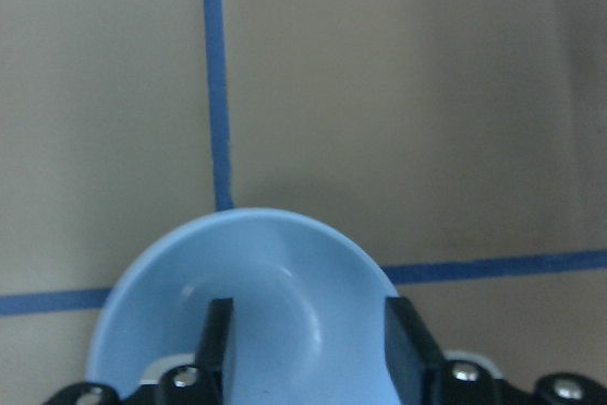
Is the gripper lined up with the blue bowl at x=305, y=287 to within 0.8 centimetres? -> no
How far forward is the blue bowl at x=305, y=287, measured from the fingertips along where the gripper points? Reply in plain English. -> The approach-axis offset between the TCP and the blue bowl at x=305, y=287 is 0.078 metres.
